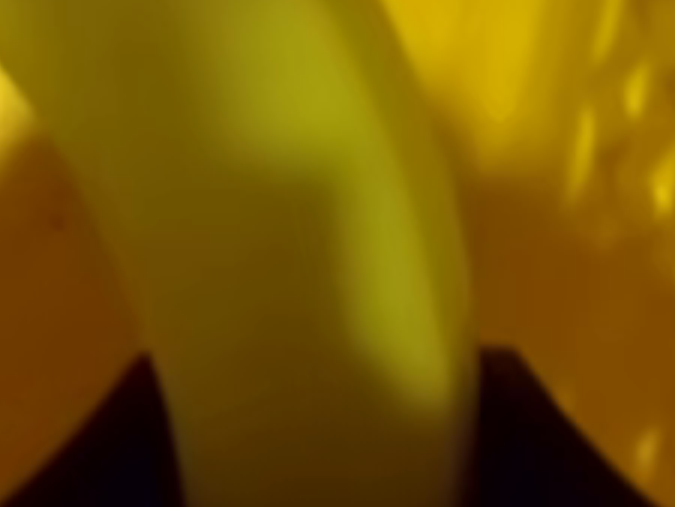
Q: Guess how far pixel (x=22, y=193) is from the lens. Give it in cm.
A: Roughly 19 cm
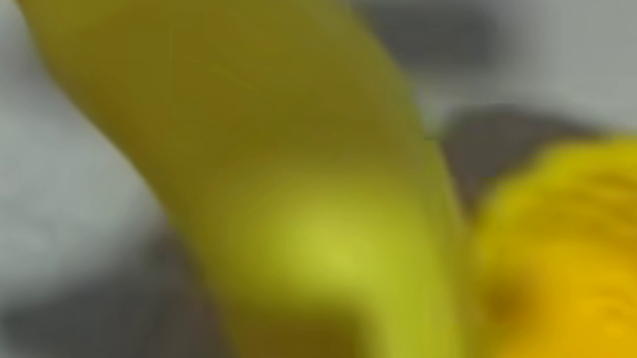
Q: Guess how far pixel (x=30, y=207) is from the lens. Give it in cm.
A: Roughly 27 cm
